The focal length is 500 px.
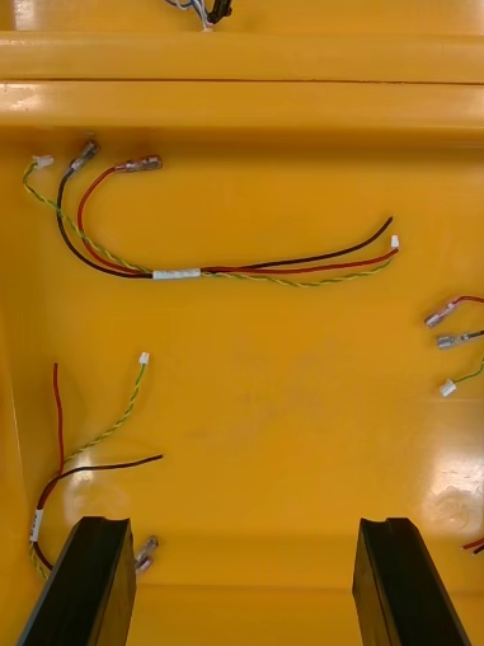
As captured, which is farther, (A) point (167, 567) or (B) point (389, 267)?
(A) point (167, 567)

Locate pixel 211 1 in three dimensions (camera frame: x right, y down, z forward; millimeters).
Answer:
(-14, -143, 212)

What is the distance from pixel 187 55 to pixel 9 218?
135 millimetres

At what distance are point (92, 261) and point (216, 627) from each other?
0.728 feet

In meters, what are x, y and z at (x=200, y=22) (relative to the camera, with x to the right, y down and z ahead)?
(-0.019, -0.135, 0.215)

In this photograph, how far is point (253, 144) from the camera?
0.233 metres

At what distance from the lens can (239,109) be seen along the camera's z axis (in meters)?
0.169

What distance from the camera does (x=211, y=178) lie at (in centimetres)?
24.0

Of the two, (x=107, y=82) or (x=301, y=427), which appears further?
(x=301, y=427)

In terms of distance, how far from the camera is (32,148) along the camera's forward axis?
23.5cm

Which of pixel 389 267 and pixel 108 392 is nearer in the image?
pixel 389 267

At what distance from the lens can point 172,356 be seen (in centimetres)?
27.1

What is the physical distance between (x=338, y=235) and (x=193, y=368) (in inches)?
4.07

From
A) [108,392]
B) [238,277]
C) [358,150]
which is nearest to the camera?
[358,150]

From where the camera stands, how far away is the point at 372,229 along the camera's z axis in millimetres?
246

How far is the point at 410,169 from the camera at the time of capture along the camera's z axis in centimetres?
23.6

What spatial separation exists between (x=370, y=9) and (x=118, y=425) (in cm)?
24.4

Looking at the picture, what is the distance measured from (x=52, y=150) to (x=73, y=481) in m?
0.186

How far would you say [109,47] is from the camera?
16.3 cm

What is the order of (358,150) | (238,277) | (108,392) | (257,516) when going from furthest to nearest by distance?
(257,516) > (108,392) > (238,277) > (358,150)

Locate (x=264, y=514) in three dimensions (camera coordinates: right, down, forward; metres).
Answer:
(0.014, 0.113, 0.303)

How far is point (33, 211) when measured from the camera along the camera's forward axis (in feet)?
0.808

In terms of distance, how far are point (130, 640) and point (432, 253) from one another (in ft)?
0.889
